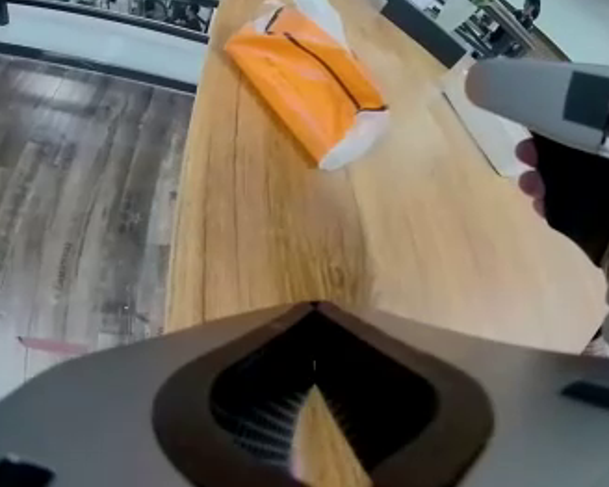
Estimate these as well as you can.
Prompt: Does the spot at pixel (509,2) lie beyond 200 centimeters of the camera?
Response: yes

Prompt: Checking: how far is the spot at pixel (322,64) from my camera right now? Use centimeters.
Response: 20.0 centimeters

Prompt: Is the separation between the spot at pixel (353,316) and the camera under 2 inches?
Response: no

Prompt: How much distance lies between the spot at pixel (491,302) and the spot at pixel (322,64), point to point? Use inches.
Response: 11.8 inches

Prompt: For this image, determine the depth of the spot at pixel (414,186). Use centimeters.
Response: 29.0 centimeters

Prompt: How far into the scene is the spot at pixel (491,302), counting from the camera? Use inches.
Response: 11.0 inches

